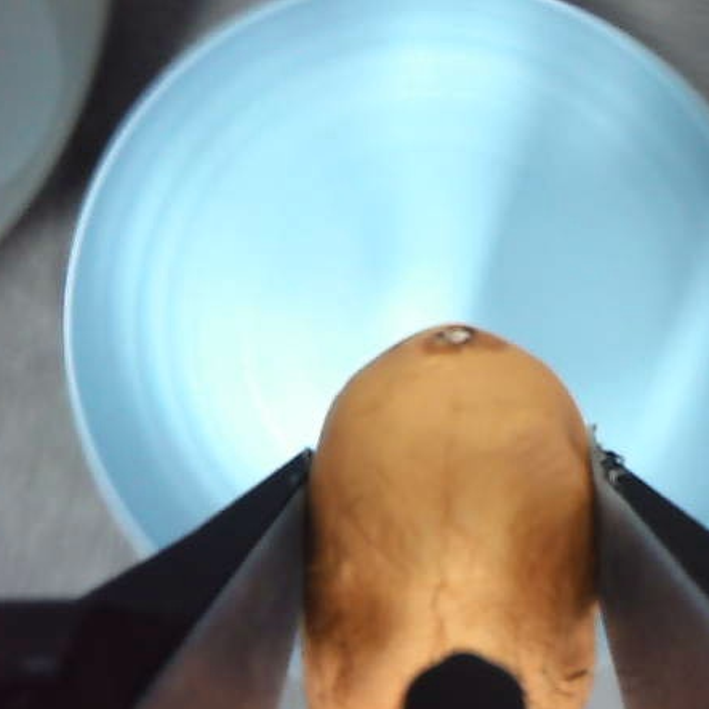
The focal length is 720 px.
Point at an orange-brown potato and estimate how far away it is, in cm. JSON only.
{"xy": [452, 484], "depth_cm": 9.7}
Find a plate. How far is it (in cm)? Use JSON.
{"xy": [396, 154], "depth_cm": 21.3}
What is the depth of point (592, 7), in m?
0.21
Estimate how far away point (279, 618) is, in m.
0.11
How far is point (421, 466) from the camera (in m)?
0.10
